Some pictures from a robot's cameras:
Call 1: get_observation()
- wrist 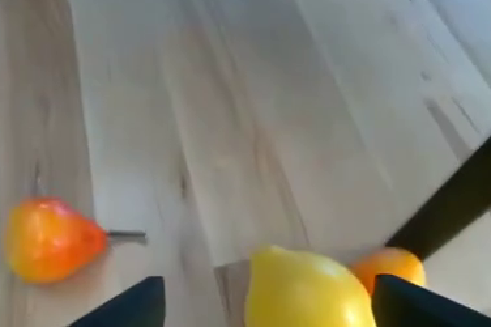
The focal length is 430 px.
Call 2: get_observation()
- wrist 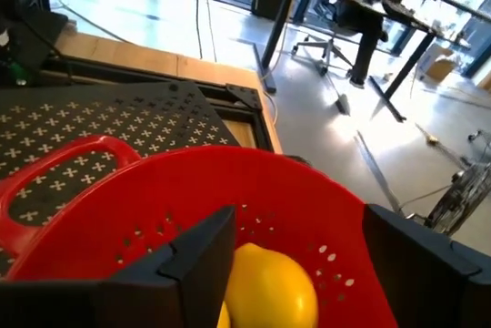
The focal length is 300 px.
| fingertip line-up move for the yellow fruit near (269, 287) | 14 mm to the left; 36 mm down. |
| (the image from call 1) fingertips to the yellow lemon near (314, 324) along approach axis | 16 mm. |
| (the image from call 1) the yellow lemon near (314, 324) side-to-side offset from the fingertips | 13 mm to the right. |
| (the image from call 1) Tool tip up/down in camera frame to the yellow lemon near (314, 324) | Down. |
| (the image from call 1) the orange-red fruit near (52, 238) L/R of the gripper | Left. |
